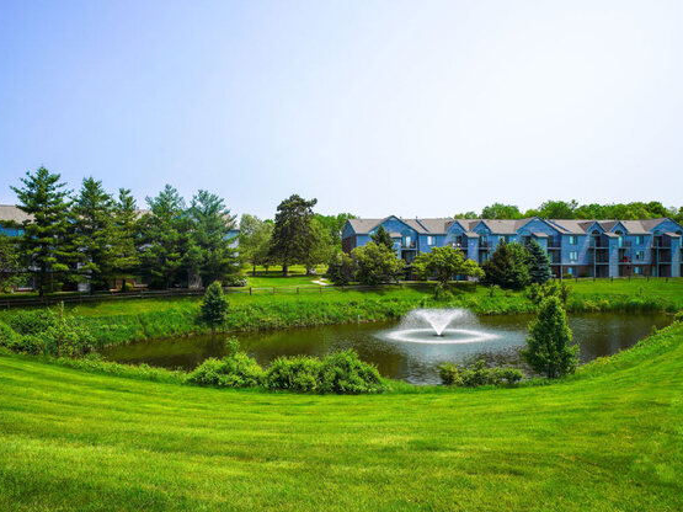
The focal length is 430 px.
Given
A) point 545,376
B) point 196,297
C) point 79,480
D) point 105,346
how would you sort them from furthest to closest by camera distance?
point 196,297 → point 105,346 → point 545,376 → point 79,480

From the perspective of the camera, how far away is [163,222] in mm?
46642

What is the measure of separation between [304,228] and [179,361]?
4383cm

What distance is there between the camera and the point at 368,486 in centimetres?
707

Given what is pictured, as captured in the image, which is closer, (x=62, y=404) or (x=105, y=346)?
(x=62, y=404)

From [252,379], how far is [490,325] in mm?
28958

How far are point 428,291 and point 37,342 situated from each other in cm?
4443

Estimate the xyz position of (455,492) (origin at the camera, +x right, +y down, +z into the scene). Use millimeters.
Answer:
(1827, 3779, 6782)

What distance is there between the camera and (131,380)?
18.1 metres

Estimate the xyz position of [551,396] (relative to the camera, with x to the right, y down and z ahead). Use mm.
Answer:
(6978, 4672, 14060)

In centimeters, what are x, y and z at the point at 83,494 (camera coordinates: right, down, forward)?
(-384, 354, 638)

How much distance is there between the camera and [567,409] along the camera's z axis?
11670mm

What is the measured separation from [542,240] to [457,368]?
56.4 m

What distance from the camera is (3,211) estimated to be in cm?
4865

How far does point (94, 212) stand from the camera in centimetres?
4248

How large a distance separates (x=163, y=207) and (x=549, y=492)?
4690cm

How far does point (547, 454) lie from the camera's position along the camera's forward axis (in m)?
8.19

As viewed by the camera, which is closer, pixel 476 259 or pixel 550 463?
pixel 550 463

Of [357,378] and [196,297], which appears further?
[196,297]

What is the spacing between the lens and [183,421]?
11.1 m

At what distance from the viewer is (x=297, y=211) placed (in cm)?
7096

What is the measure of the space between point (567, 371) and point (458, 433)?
1203 centimetres

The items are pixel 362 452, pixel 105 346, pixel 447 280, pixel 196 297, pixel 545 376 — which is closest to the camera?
pixel 362 452
